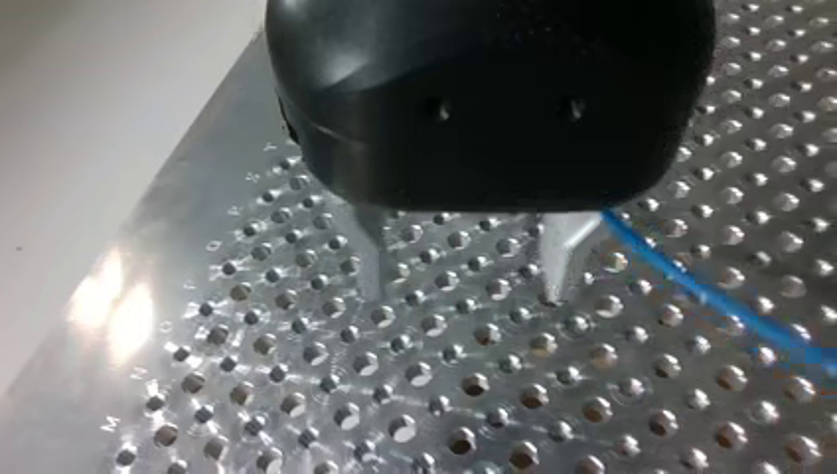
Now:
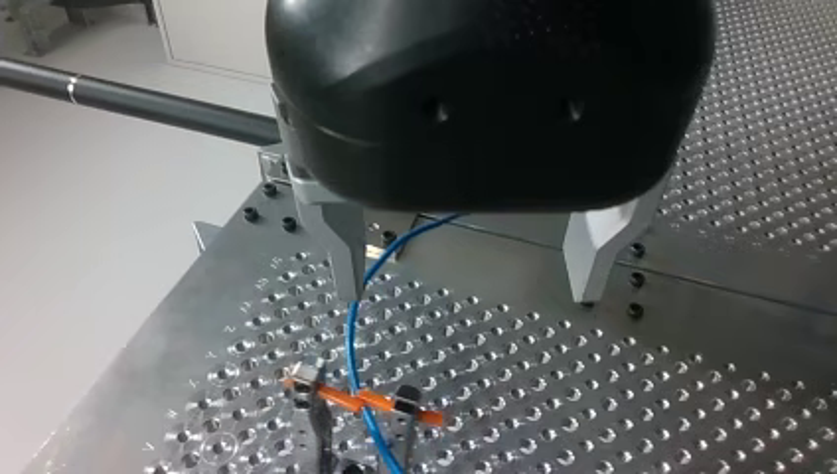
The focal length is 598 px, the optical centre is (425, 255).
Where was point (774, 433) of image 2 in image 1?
out of view
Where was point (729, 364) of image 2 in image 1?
out of view
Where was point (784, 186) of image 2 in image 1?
out of view
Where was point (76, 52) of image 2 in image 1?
out of view
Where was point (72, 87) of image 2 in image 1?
out of view
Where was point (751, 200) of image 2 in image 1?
out of view
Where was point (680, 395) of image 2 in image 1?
out of view
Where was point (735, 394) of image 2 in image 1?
out of view
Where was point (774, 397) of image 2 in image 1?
out of view
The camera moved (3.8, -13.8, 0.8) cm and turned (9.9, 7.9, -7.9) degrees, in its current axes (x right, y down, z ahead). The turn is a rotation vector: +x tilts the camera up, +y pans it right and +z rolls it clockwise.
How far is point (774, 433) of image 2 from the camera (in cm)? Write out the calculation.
In image 1: out of view, so can't triangulate
Depth ≈ 33.5 cm
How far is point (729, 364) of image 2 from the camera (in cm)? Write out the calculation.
In image 1: out of view, so can't triangulate
Depth ≈ 36.6 cm
